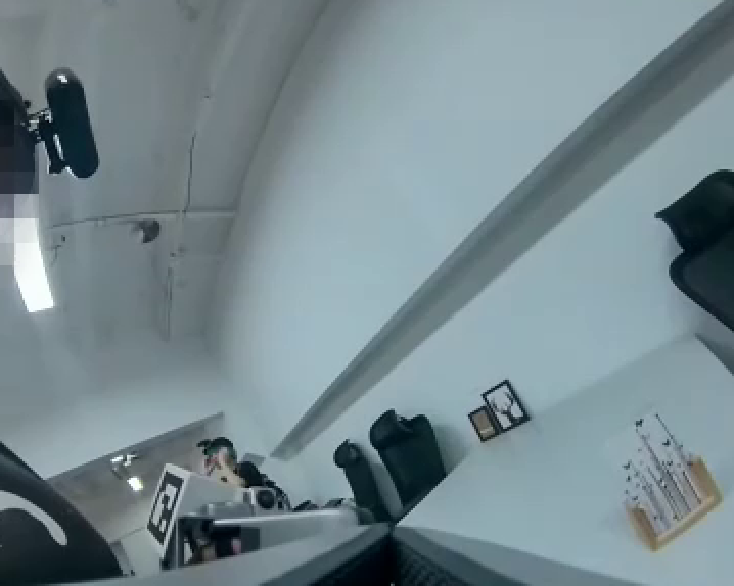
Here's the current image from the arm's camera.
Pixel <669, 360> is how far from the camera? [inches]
23.9 in
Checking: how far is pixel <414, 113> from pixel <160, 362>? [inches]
120.1 in
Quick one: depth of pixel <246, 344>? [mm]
2527 mm
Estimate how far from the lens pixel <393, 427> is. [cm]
141.2 cm
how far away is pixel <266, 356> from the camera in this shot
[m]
2.298 m
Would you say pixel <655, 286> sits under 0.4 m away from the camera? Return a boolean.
False
